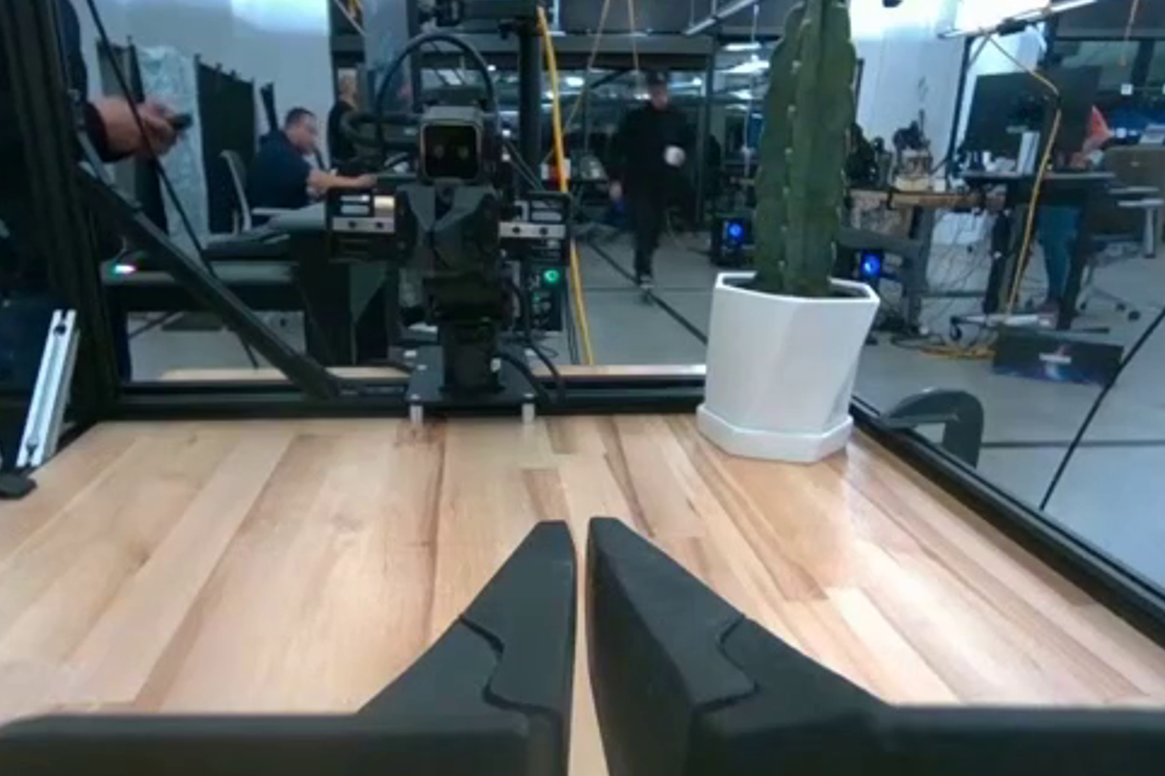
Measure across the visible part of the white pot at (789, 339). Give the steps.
Physical size ≈ 13.4 cm
Edge pixels: (776, 458), (796, 299)
Size in the image = √((796 − 776)² + (458 − 299)²) = 160 px
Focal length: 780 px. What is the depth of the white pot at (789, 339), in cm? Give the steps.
Distance = focal length × physical size ÷ size in the image = 780 × 13.4 ÷ 160 = 65.3 cm
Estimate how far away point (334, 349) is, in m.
1.273
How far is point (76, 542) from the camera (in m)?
0.521
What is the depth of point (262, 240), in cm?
132.8
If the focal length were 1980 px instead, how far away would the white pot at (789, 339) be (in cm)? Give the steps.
Distance = focal length × physical size ÷ size in the image = 1980 × 13.4 ÷ 160 = 165.8 cm
